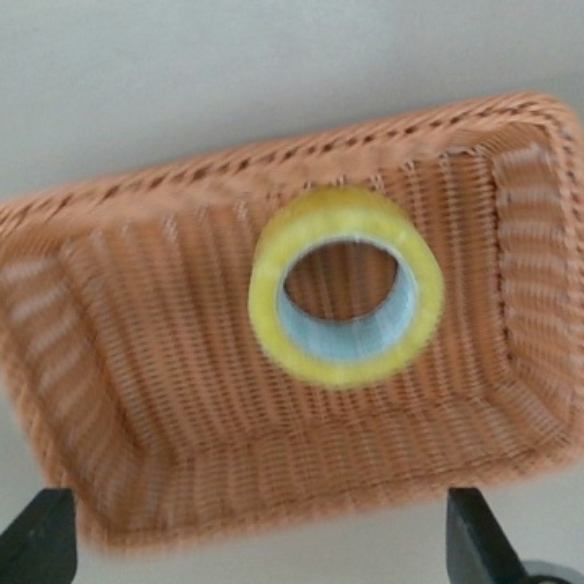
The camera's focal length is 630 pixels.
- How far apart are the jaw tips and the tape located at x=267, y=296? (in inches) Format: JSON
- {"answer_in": 7.9}
